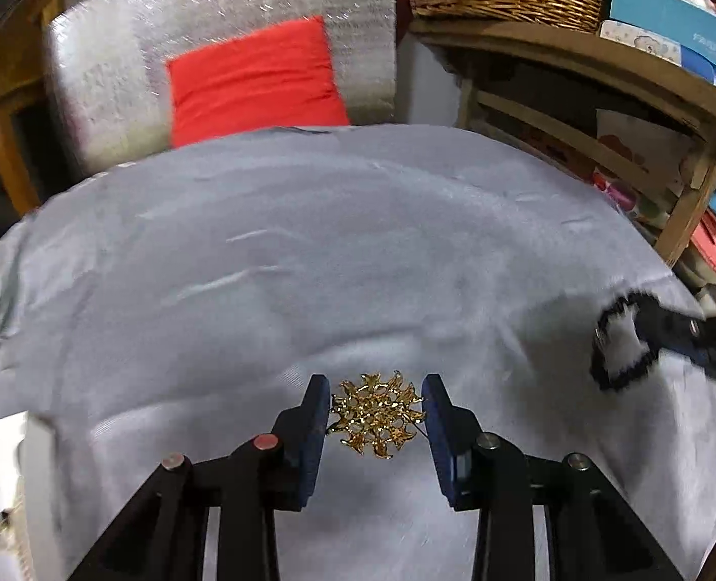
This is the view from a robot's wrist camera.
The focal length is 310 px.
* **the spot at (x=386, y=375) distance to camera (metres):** 0.196
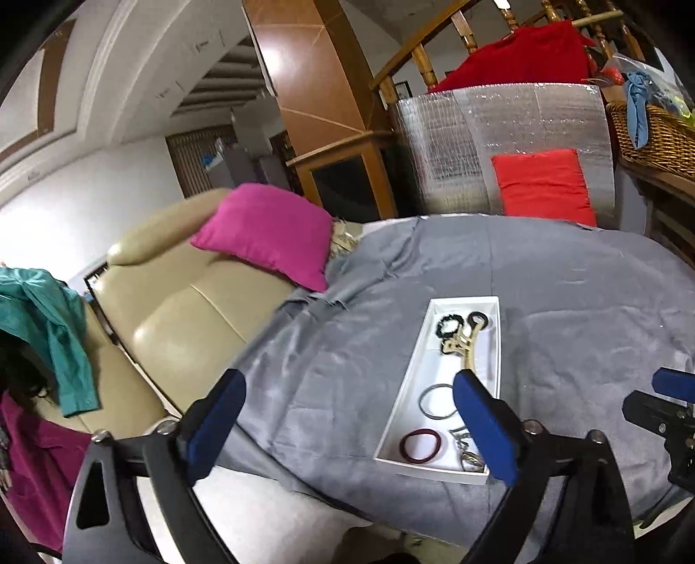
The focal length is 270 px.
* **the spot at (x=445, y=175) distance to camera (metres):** 1.080
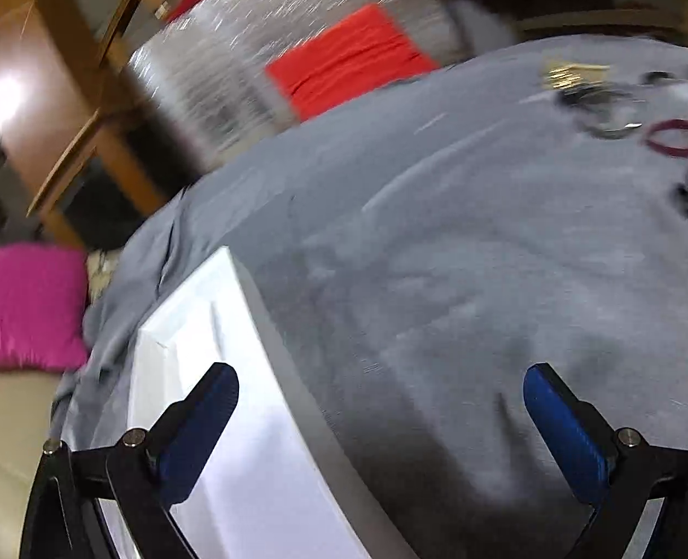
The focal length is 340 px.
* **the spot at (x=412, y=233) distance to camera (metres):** 0.244
